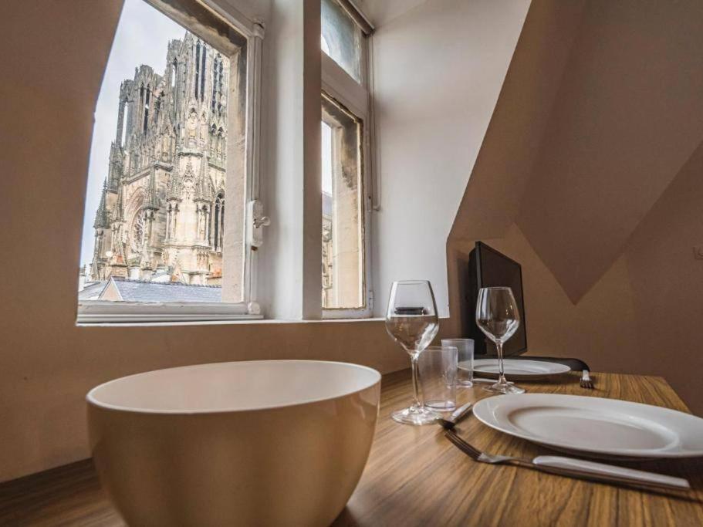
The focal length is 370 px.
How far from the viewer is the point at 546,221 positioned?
111 inches

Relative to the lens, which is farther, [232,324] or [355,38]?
[355,38]

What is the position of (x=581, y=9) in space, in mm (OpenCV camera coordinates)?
(1291, -1426, 2106)

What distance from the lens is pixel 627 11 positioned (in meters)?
2.05

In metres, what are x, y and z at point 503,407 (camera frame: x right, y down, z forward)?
(0.24, 0.23, 0.59)

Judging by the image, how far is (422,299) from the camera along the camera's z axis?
69cm

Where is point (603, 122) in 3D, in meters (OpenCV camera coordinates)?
(1.61, -0.90, 2.39)

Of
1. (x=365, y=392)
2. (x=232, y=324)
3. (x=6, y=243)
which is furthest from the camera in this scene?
(x=232, y=324)

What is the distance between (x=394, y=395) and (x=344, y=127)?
4.16ft

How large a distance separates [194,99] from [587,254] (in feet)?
9.54

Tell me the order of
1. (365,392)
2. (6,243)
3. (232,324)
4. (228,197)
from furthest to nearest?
1. (228,197)
2. (232,324)
3. (6,243)
4. (365,392)

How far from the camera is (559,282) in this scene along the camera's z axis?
303 centimetres

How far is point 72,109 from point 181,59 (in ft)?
1.85

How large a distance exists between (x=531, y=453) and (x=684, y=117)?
2.76 metres

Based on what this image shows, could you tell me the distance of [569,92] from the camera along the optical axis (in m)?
2.38

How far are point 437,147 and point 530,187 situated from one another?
144cm

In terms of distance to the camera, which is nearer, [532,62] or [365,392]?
[365,392]

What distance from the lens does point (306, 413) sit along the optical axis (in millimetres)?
224

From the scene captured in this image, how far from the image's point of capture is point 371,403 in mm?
280

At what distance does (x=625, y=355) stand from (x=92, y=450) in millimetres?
3448

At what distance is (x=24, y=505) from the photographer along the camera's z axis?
36cm

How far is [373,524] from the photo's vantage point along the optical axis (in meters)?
0.30

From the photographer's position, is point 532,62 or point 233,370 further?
point 532,62
